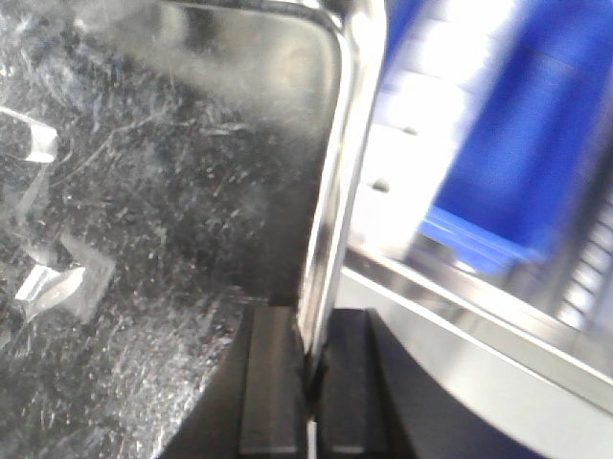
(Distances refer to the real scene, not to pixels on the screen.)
how far apart point (220, 55) and point (168, 364)
No need to be exact. Spell it out.
Answer: Ninety-seven millimetres.
is point (104, 399) closer than 250 millimetres to the camera
Answer: Yes.
I need to know: is point (168, 364) over 290 millimetres from the camera?
Answer: No.
Which one's nearer, point (215, 198) or point (322, 397)?
Answer: Point (322, 397).
how far away is point (215, 198) from point (195, 47)
No need to be exact. Spell it out.
Answer: Fifty millimetres.
